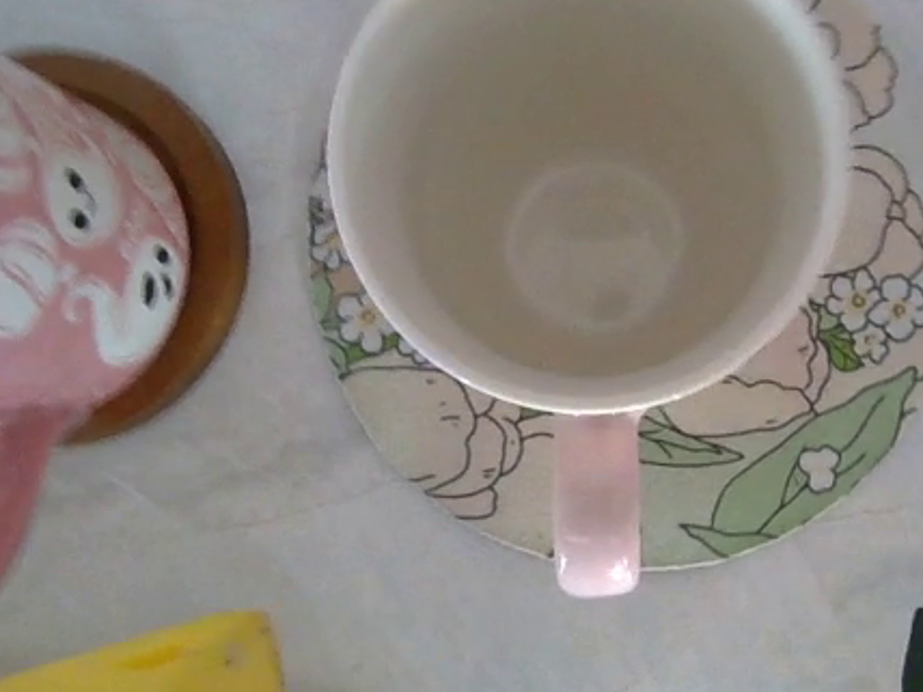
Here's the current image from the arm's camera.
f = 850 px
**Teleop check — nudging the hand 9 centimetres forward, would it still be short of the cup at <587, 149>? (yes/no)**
Yes

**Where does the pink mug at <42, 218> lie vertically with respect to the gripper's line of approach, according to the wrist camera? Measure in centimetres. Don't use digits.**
Two centimetres up

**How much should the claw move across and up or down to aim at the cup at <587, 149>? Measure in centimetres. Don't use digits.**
Zero centimetres left, two centimetres up

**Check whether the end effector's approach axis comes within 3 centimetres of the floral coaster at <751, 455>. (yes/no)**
No

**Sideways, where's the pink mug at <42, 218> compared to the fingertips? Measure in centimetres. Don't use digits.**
Eleven centimetres left

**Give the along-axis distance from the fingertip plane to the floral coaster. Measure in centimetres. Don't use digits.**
Twelve centimetres

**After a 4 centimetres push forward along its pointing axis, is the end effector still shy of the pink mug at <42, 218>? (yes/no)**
Yes

